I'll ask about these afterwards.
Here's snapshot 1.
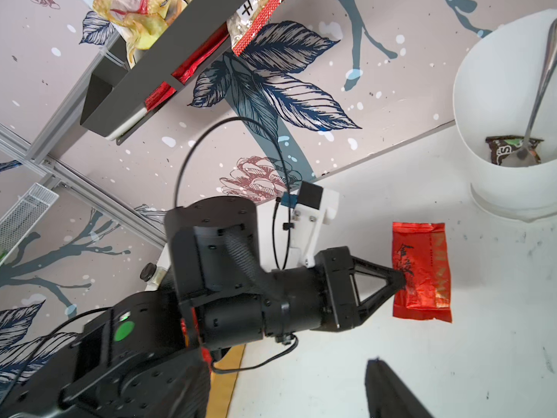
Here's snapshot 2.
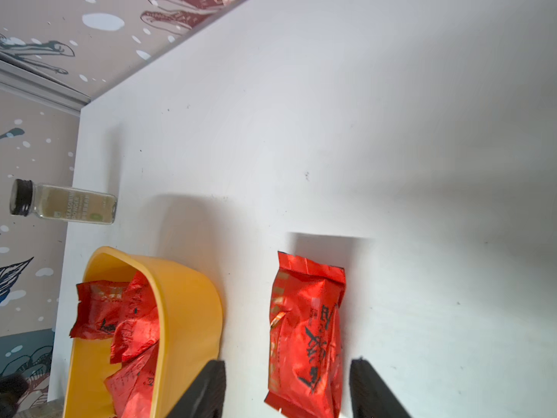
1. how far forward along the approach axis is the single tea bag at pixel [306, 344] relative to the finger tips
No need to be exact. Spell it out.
Five centimetres
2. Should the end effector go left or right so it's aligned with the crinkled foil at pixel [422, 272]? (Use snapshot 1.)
Right
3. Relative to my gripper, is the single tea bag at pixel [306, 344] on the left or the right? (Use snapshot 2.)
Right
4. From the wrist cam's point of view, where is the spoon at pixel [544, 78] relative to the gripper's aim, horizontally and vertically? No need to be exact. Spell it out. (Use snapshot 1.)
Twenty-seven centimetres to the right, ten centimetres up
